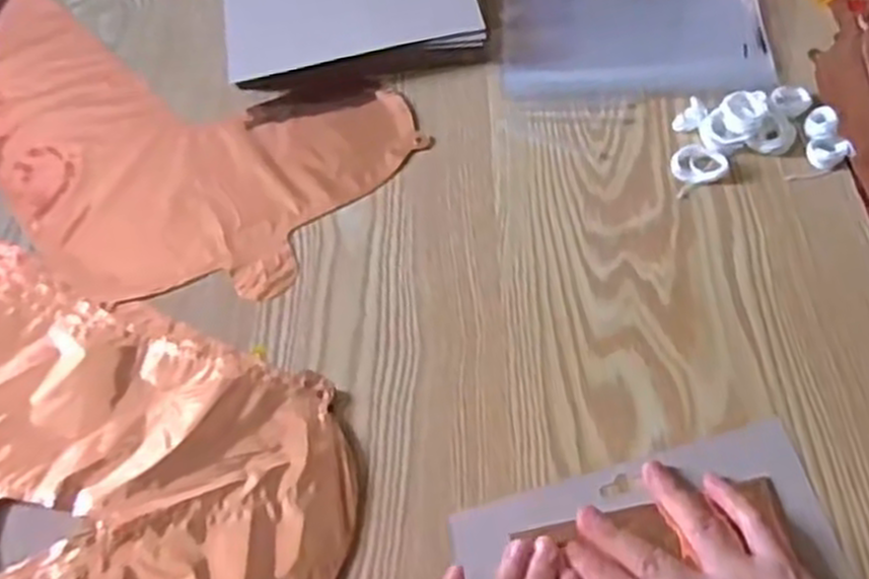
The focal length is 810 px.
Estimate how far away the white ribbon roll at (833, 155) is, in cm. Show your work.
Edge pixels: (805, 155), (853, 155)
Physical size ≈ 3.3 cm
Size in the image = 853 − 805 = 48 px
Distance = focal length × physical size ÷ size in the image = 810 × 3.3 ÷ 48 = 55.7 cm
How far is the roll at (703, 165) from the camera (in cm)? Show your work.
Edge pixels: (669, 165), (730, 165)
Physical size ≈ 4.1 cm
Size in the image = 730 − 669 = 61 px
Distance = focal length × physical size ÷ size in the image = 810 × 4.1 ÷ 61 = 54.4 cm
